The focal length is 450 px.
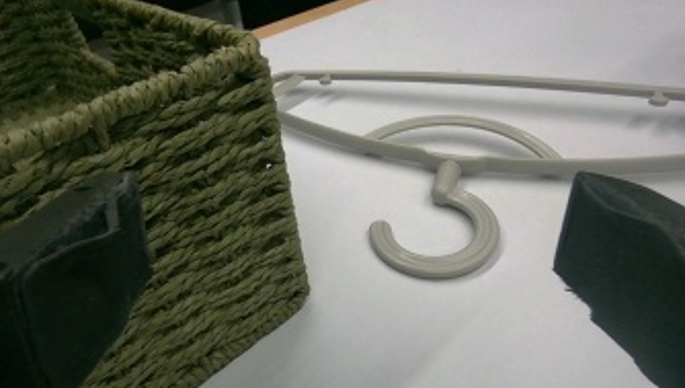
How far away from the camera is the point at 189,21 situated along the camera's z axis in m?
0.15

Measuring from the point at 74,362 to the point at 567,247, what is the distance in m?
0.09

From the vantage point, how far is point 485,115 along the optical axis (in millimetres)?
335

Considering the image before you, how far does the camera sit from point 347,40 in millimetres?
491

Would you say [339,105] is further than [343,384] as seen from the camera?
Yes

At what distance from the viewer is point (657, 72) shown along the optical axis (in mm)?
376

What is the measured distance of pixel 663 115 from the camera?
32.0 centimetres

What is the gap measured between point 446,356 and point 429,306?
0.03 metres

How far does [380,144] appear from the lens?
0.969 ft

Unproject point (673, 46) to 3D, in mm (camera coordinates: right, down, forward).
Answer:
(298, -133, 418)

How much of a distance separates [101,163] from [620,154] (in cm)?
29.2

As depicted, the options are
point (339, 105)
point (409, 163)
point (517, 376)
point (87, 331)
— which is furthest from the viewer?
point (339, 105)

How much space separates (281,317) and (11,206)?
117 mm

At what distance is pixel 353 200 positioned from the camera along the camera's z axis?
0.864 feet

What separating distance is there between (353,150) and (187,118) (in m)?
0.19

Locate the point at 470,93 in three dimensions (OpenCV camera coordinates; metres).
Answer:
(0.103, -0.081, 0.367)

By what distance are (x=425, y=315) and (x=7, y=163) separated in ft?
0.53

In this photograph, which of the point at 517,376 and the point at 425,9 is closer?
the point at 517,376

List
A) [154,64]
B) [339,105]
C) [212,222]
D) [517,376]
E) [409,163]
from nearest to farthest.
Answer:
[212,222] < [517,376] < [154,64] < [409,163] < [339,105]

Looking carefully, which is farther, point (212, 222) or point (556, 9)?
point (556, 9)

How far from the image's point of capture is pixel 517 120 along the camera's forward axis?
32.8cm

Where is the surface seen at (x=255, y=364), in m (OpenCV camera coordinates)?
(-0.036, 0.070, 0.179)

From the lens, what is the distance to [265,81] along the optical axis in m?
0.14
